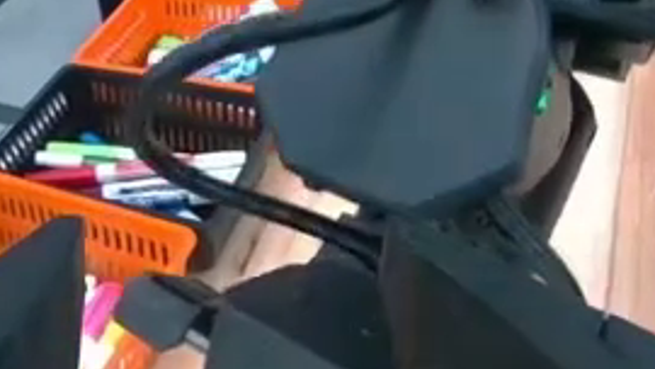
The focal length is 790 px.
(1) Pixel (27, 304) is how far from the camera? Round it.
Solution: 7 cm
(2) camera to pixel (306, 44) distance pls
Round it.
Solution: 19 cm
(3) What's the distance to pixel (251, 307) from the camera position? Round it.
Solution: 20 cm
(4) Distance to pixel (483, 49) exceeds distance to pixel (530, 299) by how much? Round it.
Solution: 8 cm
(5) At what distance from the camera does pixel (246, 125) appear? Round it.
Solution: 48 cm
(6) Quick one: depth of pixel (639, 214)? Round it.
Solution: 47 cm
